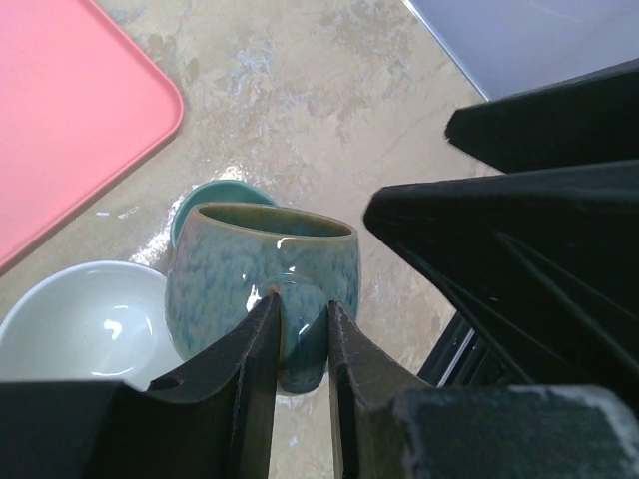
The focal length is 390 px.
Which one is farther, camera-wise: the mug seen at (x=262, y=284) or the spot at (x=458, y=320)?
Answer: the spot at (x=458, y=320)
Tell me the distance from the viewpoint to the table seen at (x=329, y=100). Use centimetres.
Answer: about 41.4 cm
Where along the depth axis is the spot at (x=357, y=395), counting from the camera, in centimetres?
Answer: about 6.3 cm
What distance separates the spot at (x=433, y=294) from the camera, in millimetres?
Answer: about 431 mm
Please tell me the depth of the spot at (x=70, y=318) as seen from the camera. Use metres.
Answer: about 0.292 m
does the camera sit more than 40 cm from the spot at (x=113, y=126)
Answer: no
